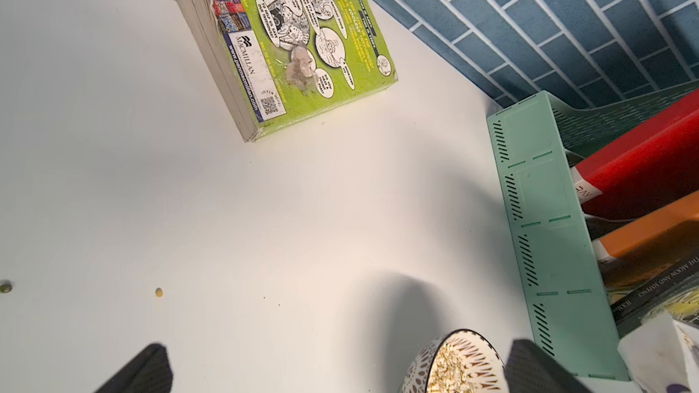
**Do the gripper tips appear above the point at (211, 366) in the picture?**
Yes

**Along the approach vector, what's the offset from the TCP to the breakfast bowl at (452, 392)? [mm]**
105mm

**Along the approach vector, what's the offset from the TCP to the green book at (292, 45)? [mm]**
227mm

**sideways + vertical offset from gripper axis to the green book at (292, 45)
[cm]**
Left: 3.8cm; up: 2.8cm

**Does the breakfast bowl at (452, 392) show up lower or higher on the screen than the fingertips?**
Lower

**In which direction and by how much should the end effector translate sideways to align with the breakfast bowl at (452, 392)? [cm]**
Right: 9.0cm

